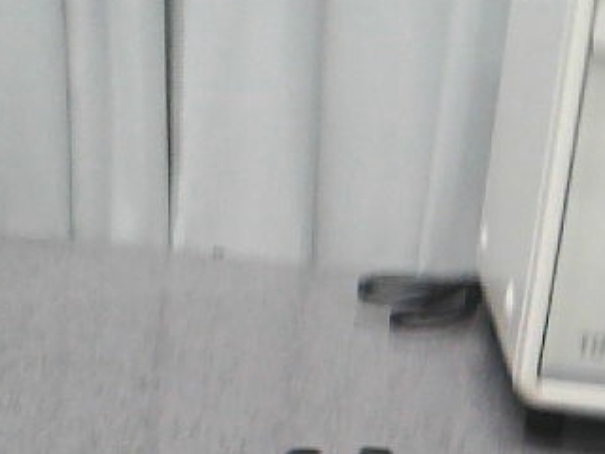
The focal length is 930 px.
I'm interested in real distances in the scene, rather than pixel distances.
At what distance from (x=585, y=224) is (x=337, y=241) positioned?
32.8 centimetres

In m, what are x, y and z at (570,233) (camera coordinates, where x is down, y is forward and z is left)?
(0.003, 0.390, -0.113)

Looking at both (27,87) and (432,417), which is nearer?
(432,417)

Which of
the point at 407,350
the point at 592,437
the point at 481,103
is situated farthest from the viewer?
the point at 481,103

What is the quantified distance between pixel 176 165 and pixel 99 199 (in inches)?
2.52

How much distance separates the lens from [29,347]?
1.614 feet

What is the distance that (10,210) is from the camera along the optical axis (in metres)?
0.709

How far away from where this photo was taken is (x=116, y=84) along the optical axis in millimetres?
674

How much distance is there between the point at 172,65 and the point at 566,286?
0.375 metres

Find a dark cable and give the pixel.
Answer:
(418, 296)

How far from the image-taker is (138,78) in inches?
26.43

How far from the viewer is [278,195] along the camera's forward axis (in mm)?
689

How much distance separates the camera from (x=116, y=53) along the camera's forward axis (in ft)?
2.196

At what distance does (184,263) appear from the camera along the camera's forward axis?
666mm

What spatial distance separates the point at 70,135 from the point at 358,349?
0.295m

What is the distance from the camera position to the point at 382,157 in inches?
27.05

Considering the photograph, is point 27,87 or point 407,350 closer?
point 407,350

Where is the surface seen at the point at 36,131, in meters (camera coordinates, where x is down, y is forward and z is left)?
(-0.069, 0.692, 0.193)
